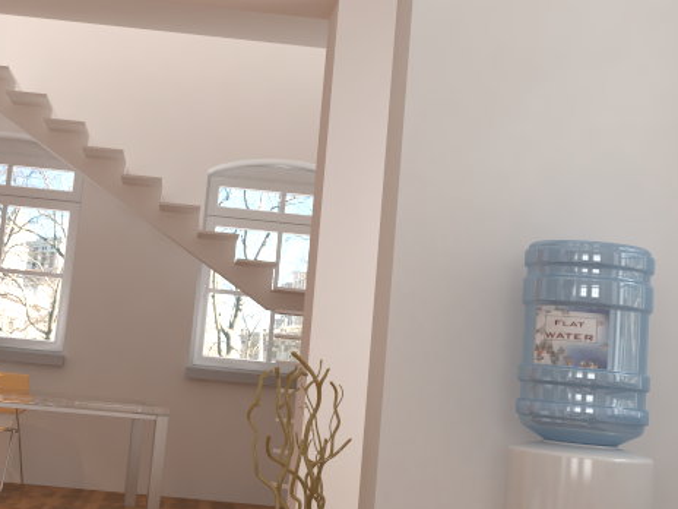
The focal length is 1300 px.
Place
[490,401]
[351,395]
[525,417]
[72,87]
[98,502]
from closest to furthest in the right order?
[525,417] < [490,401] < [351,395] < [98,502] < [72,87]

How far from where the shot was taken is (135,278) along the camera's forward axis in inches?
407

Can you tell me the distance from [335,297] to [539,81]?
2548mm

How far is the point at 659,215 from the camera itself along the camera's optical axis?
422 cm

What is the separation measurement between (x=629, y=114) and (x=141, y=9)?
5209 millimetres

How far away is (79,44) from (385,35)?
4470 millimetres

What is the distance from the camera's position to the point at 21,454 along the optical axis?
951 centimetres

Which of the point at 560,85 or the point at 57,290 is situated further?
the point at 57,290

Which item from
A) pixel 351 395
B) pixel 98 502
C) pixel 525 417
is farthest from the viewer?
pixel 98 502

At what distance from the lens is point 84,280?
10.3 meters

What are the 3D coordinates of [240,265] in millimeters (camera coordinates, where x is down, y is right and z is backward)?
(80, -741, -9729)

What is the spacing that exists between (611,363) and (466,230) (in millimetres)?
670

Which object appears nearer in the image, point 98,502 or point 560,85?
point 560,85

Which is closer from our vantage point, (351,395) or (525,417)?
(525,417)

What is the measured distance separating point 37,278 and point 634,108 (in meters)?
8.96

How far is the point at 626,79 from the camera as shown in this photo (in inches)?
167

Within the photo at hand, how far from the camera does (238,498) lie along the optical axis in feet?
33.8

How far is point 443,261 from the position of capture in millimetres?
4120

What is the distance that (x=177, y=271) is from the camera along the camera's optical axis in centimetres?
1038

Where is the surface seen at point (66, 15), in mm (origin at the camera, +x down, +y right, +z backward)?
(-1700, -1944, -9053)

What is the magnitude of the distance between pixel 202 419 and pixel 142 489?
71 centimetres

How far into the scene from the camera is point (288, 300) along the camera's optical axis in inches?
386

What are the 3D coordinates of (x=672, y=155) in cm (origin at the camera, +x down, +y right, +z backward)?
(-32, 108, -424)
